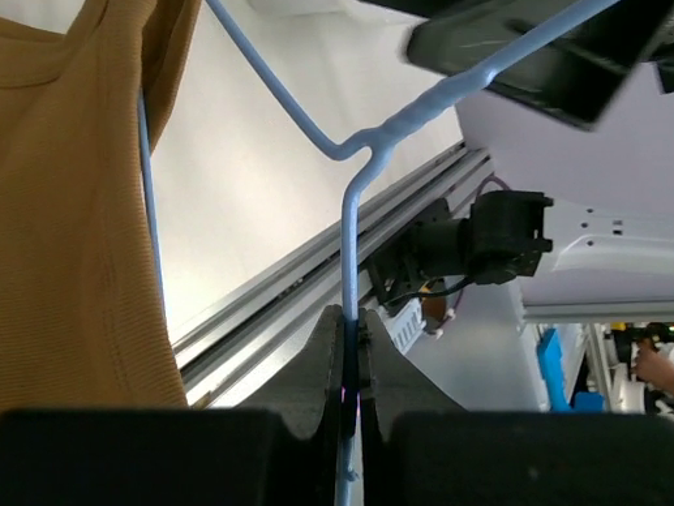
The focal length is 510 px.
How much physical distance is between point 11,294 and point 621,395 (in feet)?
4.69

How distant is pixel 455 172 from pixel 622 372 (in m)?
1.00

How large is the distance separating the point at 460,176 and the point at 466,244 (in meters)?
0.22

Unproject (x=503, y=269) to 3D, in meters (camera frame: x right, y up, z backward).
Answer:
(0.162, -0.016, -0.486)

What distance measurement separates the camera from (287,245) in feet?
1.40

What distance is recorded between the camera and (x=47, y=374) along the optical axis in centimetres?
24.0

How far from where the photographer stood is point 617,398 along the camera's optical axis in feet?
4.23

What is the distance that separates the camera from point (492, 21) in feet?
0.53

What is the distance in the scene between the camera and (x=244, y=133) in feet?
1.31

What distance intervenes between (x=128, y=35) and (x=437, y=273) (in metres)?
0.42

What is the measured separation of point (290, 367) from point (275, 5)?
14.67 inches

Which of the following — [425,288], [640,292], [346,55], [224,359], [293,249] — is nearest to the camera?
[224,359]

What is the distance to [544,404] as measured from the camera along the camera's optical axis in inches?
36.24

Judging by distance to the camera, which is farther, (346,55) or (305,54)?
(346,55)

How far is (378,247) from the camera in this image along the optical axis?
52.8 cm

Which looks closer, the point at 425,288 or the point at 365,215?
the point at 365,215

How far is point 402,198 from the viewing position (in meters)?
0.58

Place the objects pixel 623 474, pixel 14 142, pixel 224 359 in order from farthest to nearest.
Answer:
1. pixel 224 359
2. pixel 14 142
3. pixel 623 474

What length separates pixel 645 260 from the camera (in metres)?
0.45

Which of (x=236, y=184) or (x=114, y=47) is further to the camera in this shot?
(x=236, y=184)

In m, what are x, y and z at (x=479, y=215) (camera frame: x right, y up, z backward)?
(0.143, 0.037, -0.503)

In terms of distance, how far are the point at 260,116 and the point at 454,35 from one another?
0.891 ft

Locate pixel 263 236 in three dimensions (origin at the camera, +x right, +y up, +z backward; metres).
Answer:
(-0.057, 0.013, -0.406)
